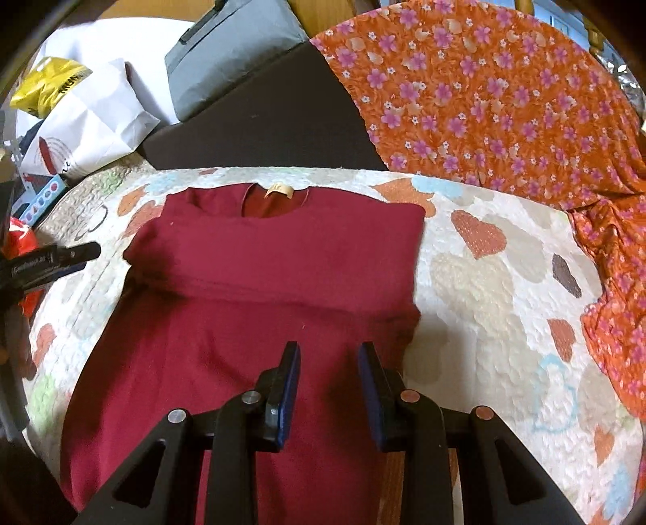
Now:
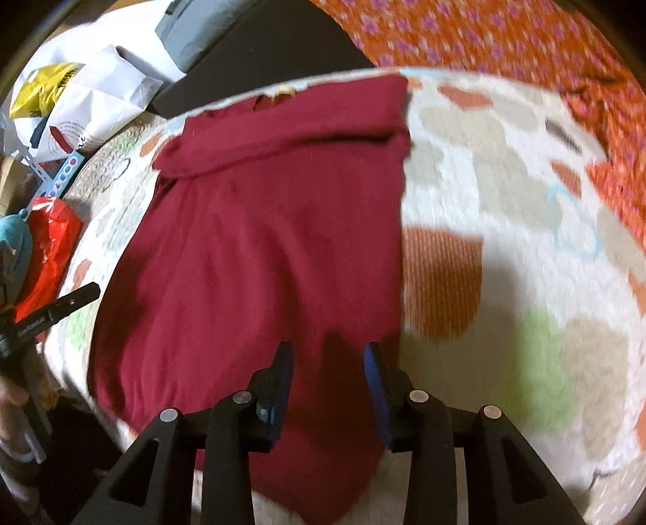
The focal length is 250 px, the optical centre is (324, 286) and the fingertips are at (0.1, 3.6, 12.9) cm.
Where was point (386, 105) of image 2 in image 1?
[396, 271]
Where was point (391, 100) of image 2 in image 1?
[402, 260]
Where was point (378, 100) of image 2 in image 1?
[388, 257]
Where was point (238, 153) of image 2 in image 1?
[218, 287]
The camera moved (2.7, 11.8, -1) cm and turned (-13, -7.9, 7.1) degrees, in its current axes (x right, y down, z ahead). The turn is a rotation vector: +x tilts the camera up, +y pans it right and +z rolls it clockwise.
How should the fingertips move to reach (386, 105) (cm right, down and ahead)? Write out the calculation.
Match in image 1: (396, 271)
Lens distortion: too large to triangulate
Depth by eye ≈ 20.9 cm
Right of the camera ≈ 6.6 cm
Down from the camera ≈ -19.3 cm
From the fingertips = (right, down, depth) − fingertips = (6.6, -19.3, 20.9) − (0.1, 3.6, 12.9) = (6.5, -22.9, 8.0) cm
If I closed now, would that point be between the fingertips? no
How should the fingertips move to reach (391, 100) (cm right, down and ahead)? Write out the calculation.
Match in image 1: (402, 260)
Lens distortion: too large to triangulate
Depth by eye ≈ 21.4 cm
Right of the camera ≈ 7.4 cm
Down from the camera ≈ -20.7 cm
From the fingertips = (right, down, depth) − fingertips = (7.4, -20.7, 21.4) − (0.1, 3.6, 12.9) = (7.3, -24.3, 8.5) cm
If I closed now, would that point be between the fingertips? no
